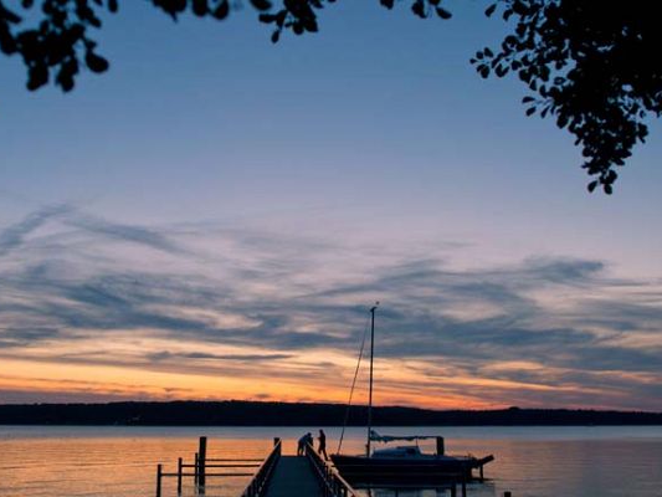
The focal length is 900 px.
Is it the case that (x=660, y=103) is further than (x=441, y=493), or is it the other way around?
(x=441, y=493)

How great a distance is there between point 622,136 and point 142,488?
177 ft

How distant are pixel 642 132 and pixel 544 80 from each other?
4.89 feet

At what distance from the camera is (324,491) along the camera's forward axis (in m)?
26.1

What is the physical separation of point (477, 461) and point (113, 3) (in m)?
60.6

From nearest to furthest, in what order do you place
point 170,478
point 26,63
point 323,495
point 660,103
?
point 26,63 → point 660,103 → point 323,495 → point 170,478

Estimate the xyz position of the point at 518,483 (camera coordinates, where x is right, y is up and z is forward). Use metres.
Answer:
(13.84, -17.38, 66.98)

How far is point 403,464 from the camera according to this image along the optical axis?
50.3 meters

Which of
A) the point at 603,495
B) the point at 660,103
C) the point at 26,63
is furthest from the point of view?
the point at 603,495

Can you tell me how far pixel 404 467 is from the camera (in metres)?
50.1

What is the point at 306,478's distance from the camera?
35.9 metres

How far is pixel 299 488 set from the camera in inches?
1251

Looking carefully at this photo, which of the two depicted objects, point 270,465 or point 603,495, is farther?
point 603,495

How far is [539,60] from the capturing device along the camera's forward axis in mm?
11065

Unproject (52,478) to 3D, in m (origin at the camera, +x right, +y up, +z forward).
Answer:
(-20.85, -17.27, 67.14)

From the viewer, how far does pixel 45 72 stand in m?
5.56

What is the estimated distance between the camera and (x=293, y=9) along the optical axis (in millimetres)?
7323

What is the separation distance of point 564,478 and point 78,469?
41398 millimetres

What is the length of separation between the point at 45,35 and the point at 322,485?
23.9 metres

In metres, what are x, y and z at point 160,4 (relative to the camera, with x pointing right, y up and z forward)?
(-1.08, 1.55, 5.71)

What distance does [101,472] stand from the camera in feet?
246

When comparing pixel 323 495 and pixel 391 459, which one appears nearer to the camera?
pixel 323 495

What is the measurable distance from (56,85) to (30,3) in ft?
1.71
